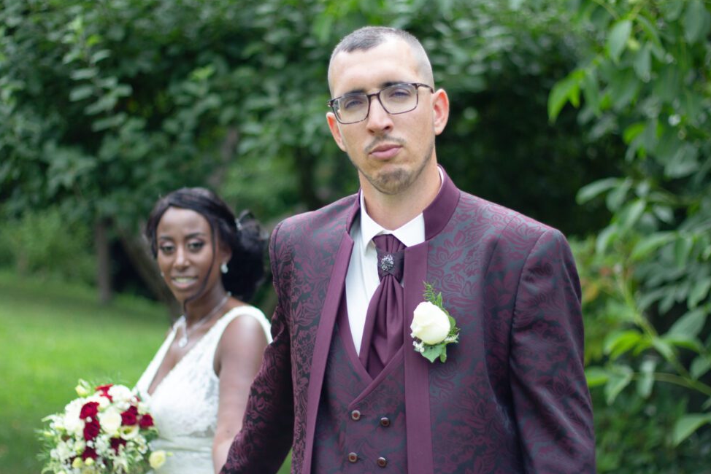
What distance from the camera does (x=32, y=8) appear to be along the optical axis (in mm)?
4363

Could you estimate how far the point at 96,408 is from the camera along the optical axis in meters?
2.88

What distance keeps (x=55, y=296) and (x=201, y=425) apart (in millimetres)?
15915

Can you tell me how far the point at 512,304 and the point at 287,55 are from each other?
3236mm

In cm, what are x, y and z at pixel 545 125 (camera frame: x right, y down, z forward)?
(122, -72, 546)

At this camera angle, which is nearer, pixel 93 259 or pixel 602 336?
pixel 602 336

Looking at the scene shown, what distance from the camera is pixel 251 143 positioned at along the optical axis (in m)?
4.37

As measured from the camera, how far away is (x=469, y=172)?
5.64 metres

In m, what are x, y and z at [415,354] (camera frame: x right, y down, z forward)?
(0.13, 0.25, 1.78)

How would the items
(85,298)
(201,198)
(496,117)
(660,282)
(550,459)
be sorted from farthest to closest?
(85,298) → (496,117) → (660,282) → (201,198) → (550,459)

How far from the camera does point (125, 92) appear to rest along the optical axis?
4.10m

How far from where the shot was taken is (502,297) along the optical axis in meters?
1.77

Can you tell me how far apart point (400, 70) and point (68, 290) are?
19085mm

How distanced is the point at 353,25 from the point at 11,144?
1846mm

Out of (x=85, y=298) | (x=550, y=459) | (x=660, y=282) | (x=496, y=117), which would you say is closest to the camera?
(x=550, y=459)

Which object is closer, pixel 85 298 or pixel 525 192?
pixel 525 192

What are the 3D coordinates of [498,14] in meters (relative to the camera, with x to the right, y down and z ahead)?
(0.81, -1.26, 4.81)

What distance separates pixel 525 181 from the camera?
18.7ft

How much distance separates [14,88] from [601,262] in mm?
3396

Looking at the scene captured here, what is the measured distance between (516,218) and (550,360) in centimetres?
33

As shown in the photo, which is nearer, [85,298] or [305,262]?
[305,262]

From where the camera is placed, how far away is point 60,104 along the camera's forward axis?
15.2 feet

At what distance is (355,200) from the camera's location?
2.10 m
